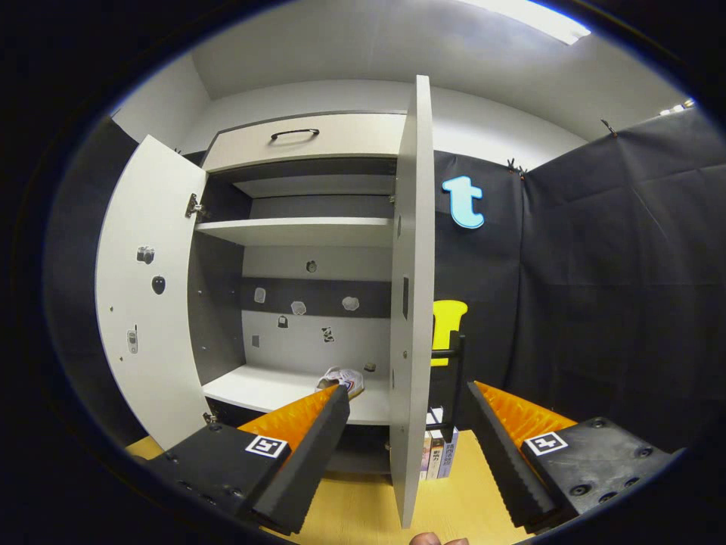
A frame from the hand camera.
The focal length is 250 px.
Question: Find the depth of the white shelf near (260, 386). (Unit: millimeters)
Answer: Somewhere near 548 millimeters.

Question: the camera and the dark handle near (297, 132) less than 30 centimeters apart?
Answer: nope

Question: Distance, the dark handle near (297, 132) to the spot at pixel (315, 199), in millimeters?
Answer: Straight line: 298 millimeters.

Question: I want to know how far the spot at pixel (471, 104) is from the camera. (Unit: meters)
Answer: It's 1.176 meters away.

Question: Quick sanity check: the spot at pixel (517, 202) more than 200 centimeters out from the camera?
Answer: nope

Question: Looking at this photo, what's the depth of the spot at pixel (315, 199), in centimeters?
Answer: It's about 74.1 centimeters away.

